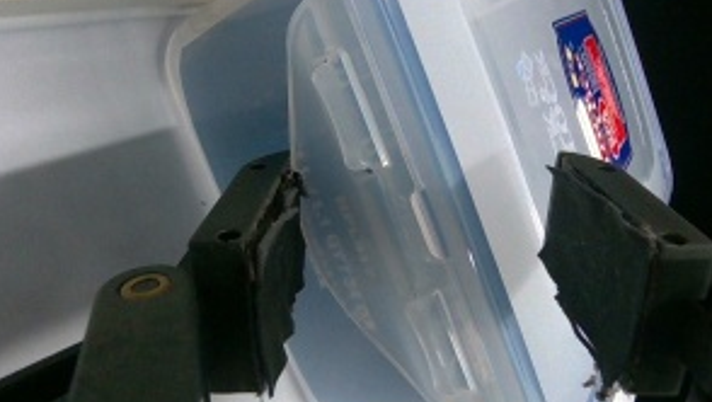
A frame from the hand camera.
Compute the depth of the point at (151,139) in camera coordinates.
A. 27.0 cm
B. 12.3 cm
B
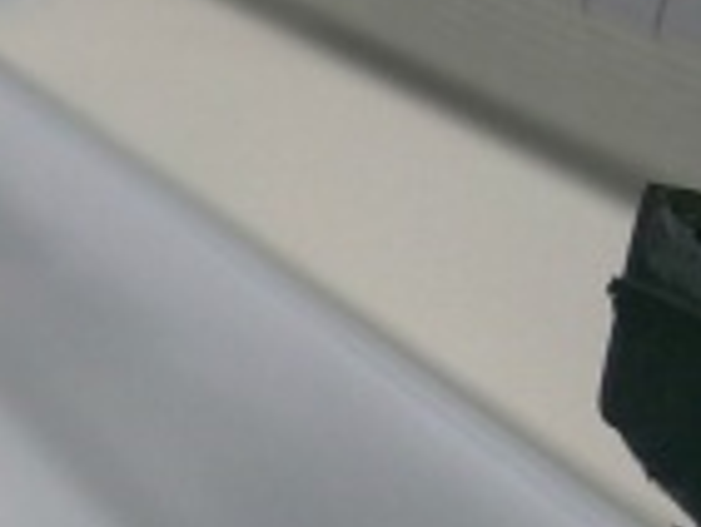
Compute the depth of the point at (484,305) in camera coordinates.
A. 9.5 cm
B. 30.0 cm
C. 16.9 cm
B
